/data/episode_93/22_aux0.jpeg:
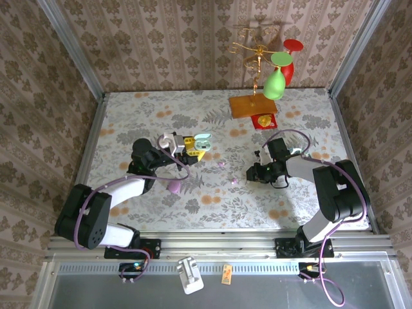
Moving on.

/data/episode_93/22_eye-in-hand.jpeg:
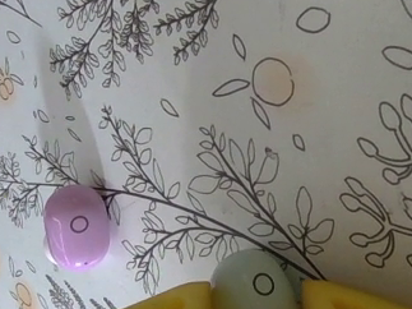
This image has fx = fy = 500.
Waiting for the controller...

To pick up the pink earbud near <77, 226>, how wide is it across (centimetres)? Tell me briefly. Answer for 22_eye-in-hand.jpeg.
1.5 centimeters wide.
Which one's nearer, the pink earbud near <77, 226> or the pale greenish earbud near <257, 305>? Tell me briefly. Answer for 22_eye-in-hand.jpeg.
The pale greenish earbud, by the look of it.
